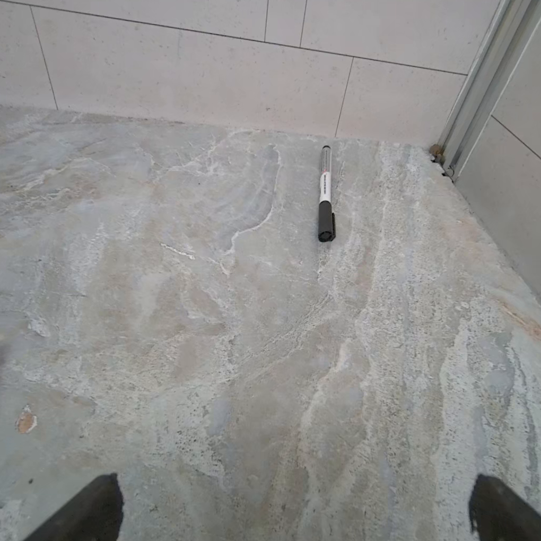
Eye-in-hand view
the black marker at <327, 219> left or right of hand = right
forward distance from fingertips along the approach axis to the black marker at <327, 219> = 22.2 cm
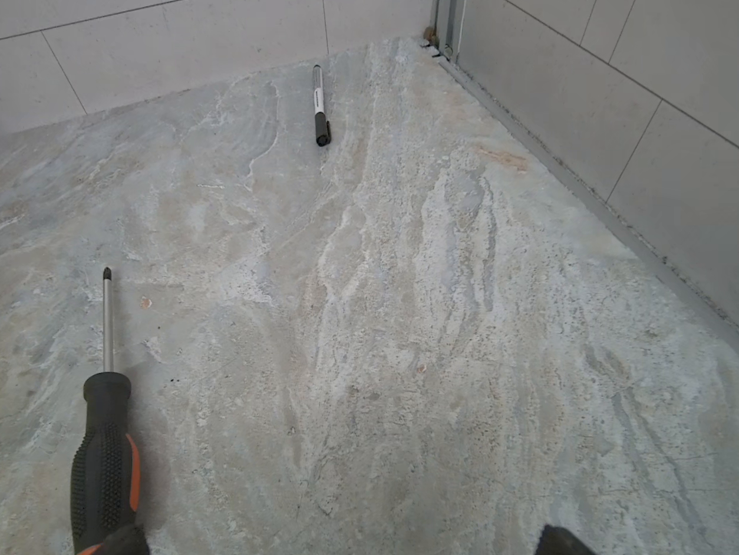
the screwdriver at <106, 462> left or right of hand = left
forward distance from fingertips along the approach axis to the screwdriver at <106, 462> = 7.8 cm
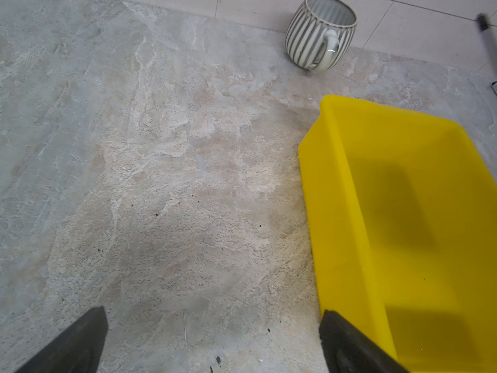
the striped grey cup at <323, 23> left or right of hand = right
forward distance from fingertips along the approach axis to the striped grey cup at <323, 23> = 30.7 cm
